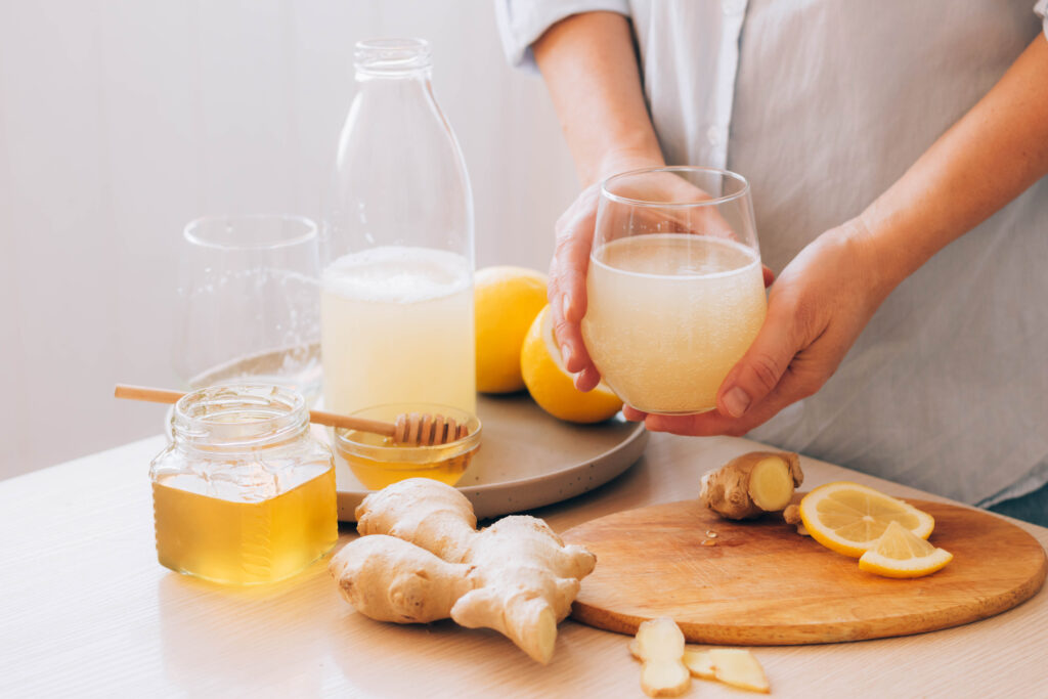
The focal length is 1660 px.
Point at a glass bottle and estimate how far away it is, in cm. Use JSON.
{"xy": [396, 244], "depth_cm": 92.4}
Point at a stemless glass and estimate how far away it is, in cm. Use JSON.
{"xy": [671, 287], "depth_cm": 75.7}
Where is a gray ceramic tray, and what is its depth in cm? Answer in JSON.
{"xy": [528, 457], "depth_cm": 89.3}
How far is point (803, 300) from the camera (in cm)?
81.7
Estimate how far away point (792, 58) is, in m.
0.961
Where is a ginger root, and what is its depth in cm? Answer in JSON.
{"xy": [459, 566], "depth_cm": 73.9}
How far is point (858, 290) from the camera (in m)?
0.846
